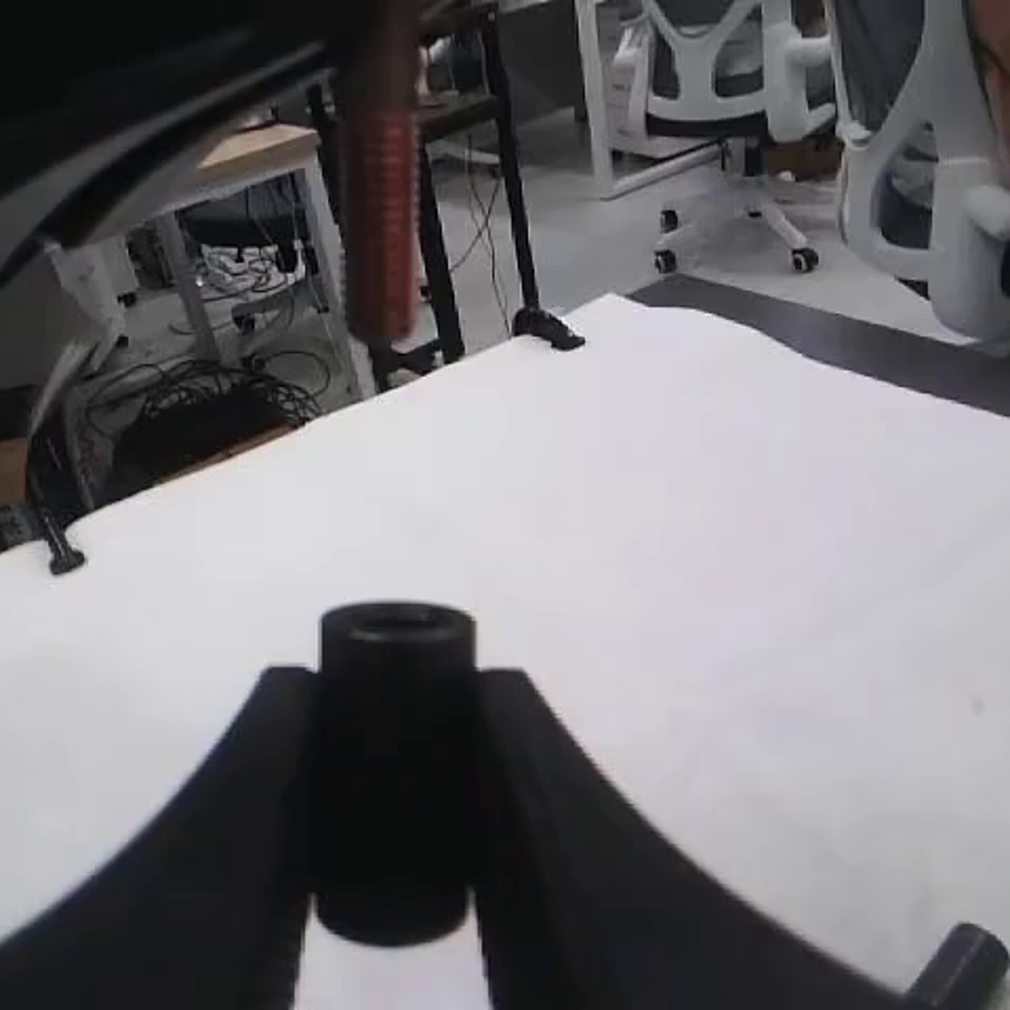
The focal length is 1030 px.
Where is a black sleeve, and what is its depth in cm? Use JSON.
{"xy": [394, 781], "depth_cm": 10.6}
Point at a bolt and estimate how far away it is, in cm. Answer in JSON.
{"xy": [381, 190], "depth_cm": 11.2}
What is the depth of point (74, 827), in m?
0.46
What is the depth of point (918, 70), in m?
1.42
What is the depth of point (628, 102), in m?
2.95
